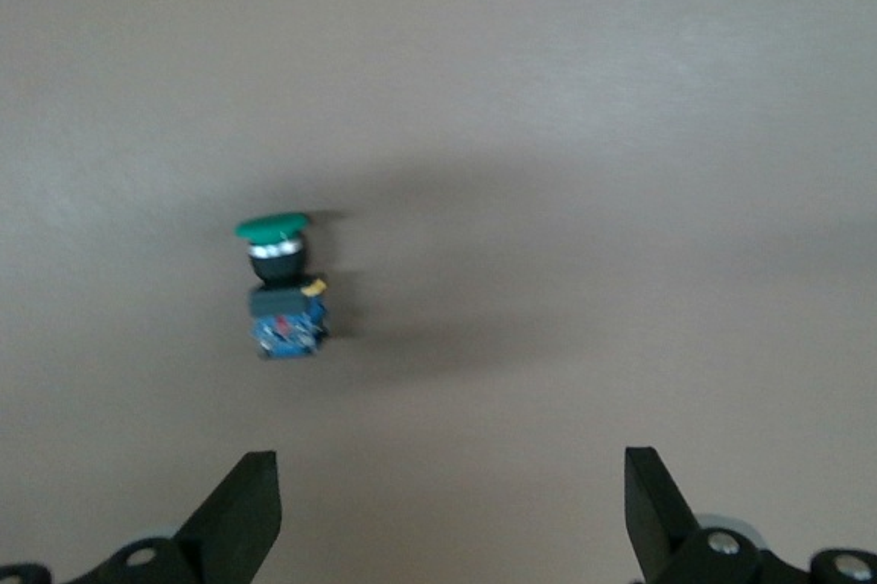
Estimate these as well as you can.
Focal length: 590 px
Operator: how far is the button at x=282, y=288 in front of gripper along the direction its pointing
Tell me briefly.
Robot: That'd be 17.4 centimeters.
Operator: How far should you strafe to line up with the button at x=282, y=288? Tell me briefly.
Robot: It comes to 10.6 centimeters left.
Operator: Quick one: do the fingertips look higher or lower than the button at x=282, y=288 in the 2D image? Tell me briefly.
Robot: In the 2D image, the fingertips appear lower than the button at x=282, y=288.
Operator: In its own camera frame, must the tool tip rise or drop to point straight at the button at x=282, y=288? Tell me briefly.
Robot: I'd say up.
